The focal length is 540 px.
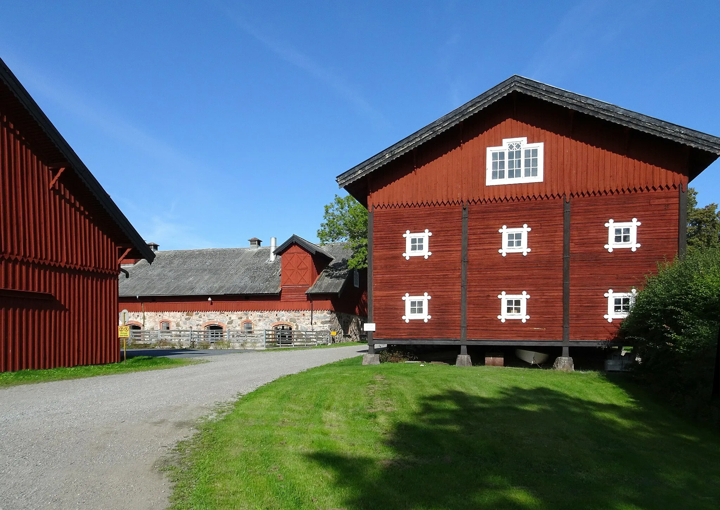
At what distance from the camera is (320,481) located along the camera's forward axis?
23.0 ft

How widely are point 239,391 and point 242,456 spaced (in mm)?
5218

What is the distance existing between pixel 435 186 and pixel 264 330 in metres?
18.9

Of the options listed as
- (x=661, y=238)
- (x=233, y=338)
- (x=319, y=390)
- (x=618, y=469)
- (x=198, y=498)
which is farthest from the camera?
(x=233, y=338)

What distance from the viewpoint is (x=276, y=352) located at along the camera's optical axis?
2773 cm

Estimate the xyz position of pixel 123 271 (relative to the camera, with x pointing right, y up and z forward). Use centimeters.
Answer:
(-991, -67, 2256)

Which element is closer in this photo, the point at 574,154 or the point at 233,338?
the point at 574,154

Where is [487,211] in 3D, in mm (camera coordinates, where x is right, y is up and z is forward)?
(4161, 1425, 17500)

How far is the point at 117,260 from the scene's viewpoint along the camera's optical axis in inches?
797

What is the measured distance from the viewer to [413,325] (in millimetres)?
17938

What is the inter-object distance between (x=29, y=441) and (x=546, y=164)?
50.0 ft

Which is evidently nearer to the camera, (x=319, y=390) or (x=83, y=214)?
(x=319, y=390)

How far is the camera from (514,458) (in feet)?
27.3

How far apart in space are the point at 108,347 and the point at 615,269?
57.2 ft

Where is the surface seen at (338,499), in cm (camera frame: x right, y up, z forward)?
(-26, -295, 648)

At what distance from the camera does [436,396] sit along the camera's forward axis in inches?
466

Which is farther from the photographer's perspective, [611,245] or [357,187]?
[357,187]

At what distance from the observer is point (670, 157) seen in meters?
16.0

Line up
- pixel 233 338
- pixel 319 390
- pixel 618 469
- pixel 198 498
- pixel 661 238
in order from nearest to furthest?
1. pixel 198 498
2. pixel 618 469
3. pixel 319 390
4. pixel 661 238
5. pixel 233 338

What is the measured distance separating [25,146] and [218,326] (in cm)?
2299

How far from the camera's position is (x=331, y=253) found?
136 feet

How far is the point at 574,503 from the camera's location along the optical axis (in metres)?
6.66

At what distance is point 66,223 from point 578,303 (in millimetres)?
16726
